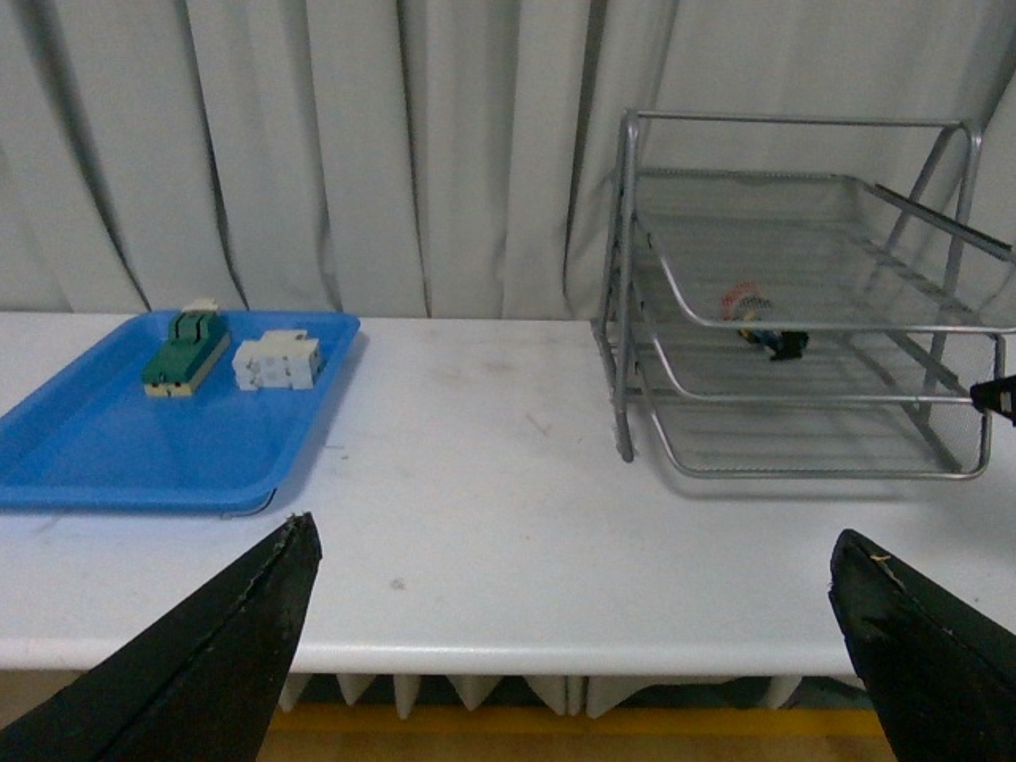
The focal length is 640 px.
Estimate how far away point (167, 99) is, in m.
0.613
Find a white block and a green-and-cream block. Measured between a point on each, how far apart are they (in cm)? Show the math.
White block: at (278, 359), depth ~ 59.8 cm
Green-and-cream block: at (183, 351), depth ~ 62.9 cm
Gap in the image plane ~ 10.8 cm
Depth gap = 62.9 - 59.8 = 3.1 cm
Distance = sqrt(gap in the image plane**2 + depth gap**2) = sqrt(10.8**2 + 3.1**2) = 11.2 cm
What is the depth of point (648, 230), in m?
0.466
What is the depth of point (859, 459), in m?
0.540
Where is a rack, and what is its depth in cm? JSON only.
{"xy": [635, 318], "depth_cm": 55.0}
